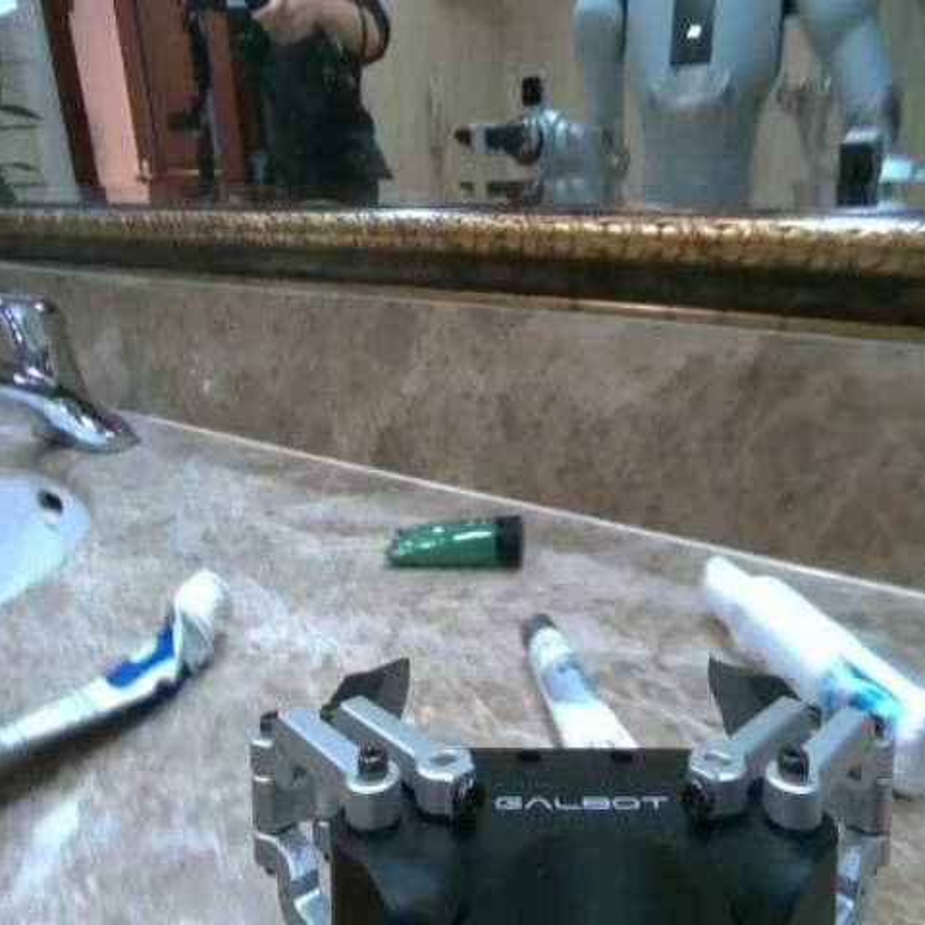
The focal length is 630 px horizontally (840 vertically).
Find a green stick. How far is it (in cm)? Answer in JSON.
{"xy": [455, 546], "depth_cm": 44.7}
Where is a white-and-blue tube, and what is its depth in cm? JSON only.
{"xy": [95, 702], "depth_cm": 32.3}
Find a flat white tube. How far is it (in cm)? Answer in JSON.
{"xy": [555, 675], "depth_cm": 33.0}
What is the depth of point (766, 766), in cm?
13.8
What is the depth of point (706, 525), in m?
0.462
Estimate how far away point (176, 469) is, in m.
0.607
